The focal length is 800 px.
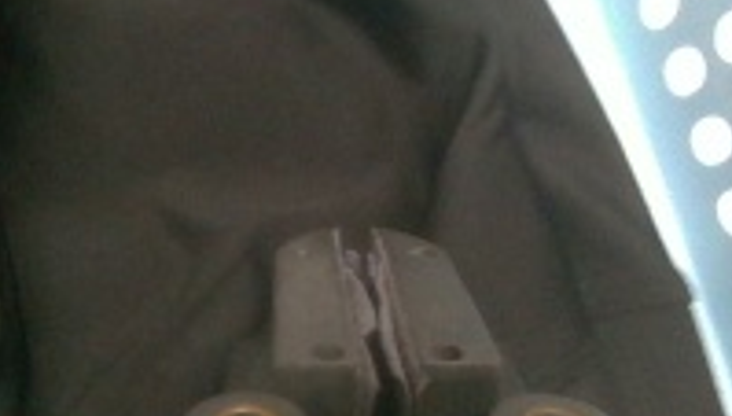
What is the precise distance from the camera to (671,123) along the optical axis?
0.175 m

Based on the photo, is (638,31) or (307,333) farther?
(638,31)

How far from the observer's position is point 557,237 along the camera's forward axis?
6.14 inches

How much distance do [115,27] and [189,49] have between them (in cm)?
1.4

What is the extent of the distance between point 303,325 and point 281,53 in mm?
76

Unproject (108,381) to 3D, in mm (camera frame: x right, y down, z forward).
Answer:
(-40, 27, 119)

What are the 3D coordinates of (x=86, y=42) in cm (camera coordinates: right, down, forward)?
(-4.9, -2.9, 13.5)

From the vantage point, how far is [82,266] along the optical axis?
128 mm

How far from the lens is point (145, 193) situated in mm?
136

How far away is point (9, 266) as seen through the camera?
124mm

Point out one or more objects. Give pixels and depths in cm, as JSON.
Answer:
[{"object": "black cloth", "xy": [104, 156], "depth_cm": 13.5}]

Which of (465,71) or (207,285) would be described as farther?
(465,71)

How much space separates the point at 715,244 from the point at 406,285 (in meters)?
0.099

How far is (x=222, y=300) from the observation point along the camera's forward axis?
12.8cm

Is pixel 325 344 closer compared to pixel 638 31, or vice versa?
pixel 325 344

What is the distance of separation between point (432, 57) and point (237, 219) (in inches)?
1.99

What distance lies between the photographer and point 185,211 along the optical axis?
13.6 centimetres

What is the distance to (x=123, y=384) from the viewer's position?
0.390 feet
